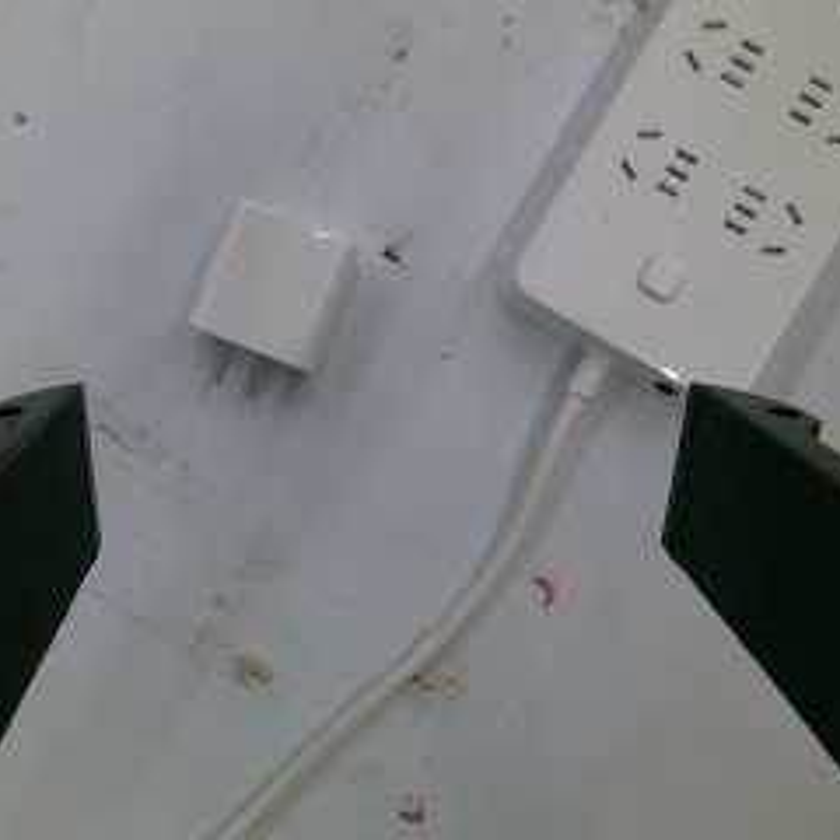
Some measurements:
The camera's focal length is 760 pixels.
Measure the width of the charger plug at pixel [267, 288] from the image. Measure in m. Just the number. 0.050
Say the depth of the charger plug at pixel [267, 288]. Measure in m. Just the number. 0.271
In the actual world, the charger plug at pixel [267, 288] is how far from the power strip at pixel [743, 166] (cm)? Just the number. 16.4
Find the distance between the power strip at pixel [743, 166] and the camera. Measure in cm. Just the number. 24.8
